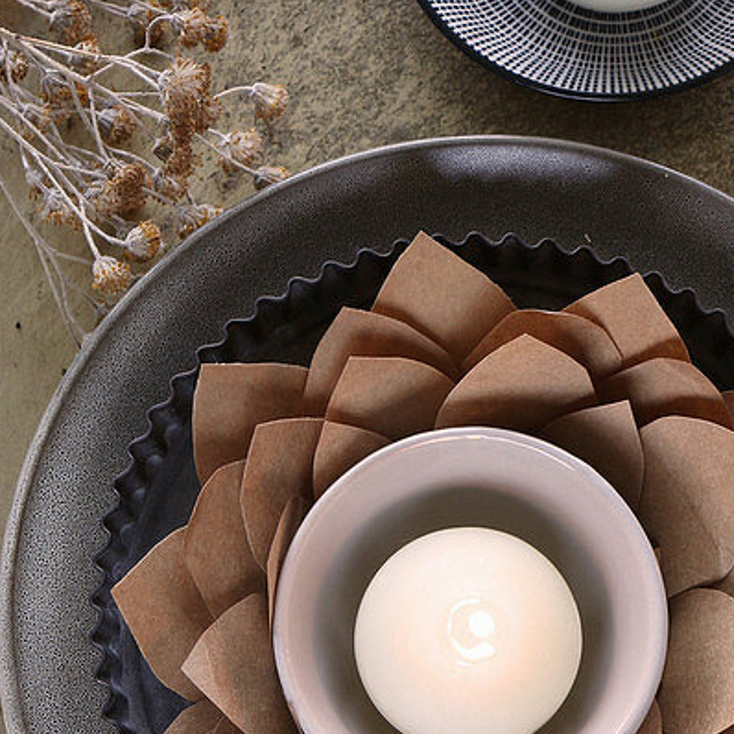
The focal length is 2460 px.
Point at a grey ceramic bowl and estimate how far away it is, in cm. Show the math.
Pixel: (491, 502)
Endpoints: (292, 705), (646, 535)
Size in the image = sqrt((646 - 292)**2 + (705 - 535)**2) = 393 px
True size ~ 9.6 cm
Distance from the camera = focal length * true size / size in the image = 2460 * 9.6 / 393 = 60.1 cm
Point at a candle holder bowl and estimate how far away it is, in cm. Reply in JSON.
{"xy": [546, 23], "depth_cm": 72.1}
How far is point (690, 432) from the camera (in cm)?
59.5
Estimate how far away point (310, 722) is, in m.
0.582
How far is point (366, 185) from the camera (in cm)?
67.2
